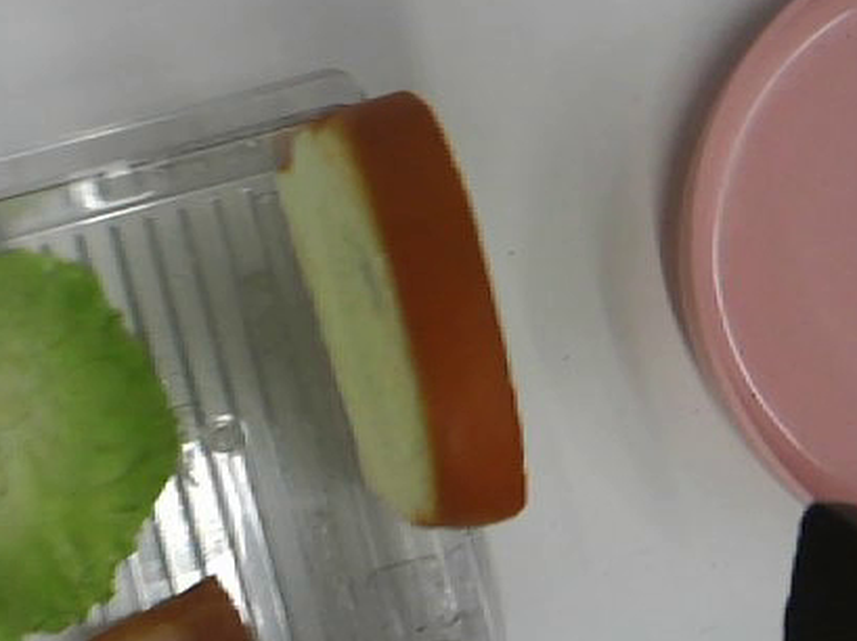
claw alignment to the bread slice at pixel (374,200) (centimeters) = 0.2 to the right / 1.9 up
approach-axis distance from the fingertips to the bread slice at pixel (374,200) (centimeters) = 10.4
